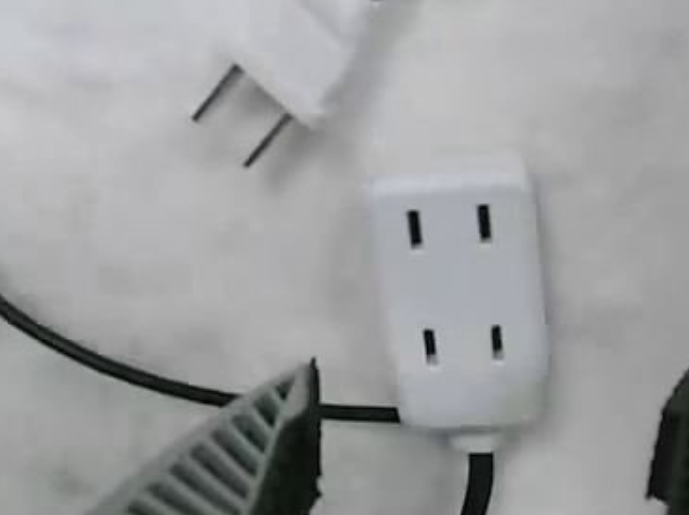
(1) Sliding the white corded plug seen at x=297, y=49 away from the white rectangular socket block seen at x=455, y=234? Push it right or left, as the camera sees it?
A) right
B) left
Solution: B) left
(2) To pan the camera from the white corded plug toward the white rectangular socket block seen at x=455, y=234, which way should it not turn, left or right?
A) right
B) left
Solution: B) left
